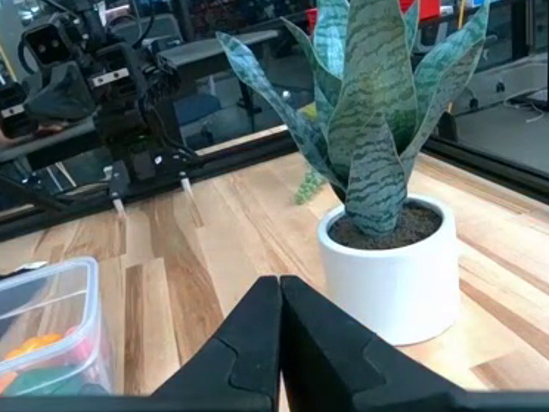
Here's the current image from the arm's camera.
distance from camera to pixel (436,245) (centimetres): 31.5
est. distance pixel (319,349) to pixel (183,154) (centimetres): 72.8
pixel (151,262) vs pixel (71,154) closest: pixel (151,262)
